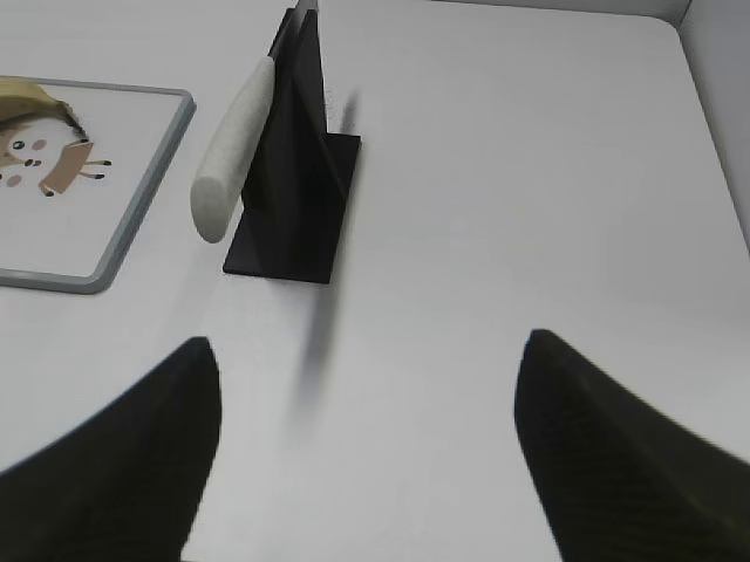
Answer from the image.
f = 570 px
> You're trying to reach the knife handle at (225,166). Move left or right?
Left, as far as I can tell.
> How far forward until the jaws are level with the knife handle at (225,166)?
168 millimetres forward.
